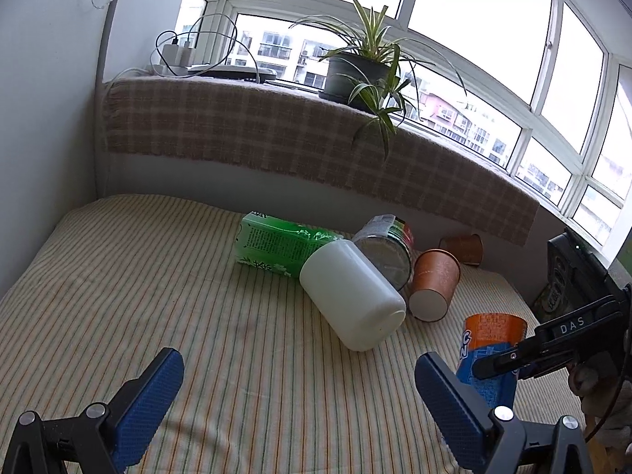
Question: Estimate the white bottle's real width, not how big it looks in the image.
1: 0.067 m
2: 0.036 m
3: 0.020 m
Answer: 1

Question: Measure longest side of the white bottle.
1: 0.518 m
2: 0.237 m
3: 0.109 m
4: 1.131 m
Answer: 3

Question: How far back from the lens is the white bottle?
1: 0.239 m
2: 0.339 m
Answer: 1

